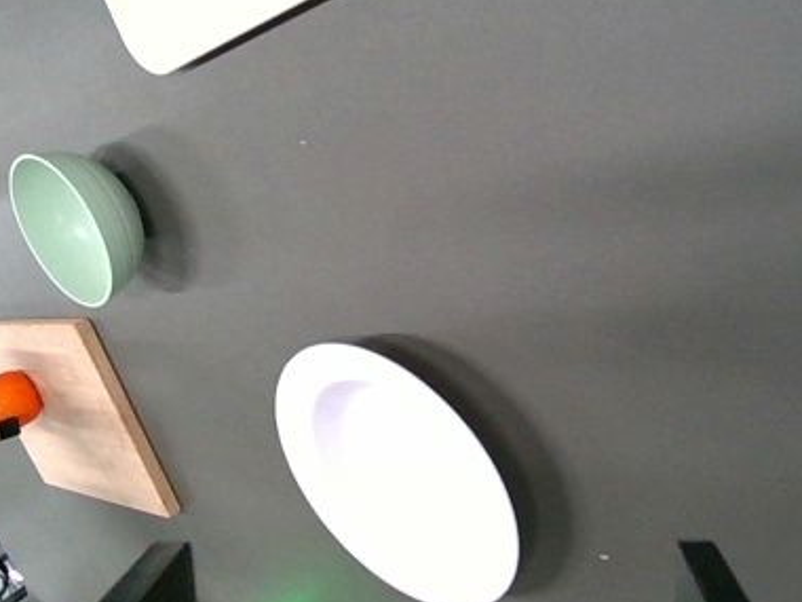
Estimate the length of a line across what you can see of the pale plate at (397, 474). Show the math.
True size: about 21.7 cm
Opposite edges: (286, 366), (509, 588)
Apparent size = sqrt((509 - 286)^2 + (588 - 366)^2) = 315 px
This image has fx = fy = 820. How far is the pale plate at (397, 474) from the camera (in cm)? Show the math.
Depth = focal length * true size / apparent size = 820 * 21.7 / 315 = 56.5 cm
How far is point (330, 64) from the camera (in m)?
0.49
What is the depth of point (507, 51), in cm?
41.2
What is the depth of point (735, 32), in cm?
34.2
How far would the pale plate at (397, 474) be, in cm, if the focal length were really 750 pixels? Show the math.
Depth = focal length * true size / apparent size = 750 * 21.7 / 315 = 51.7 cm
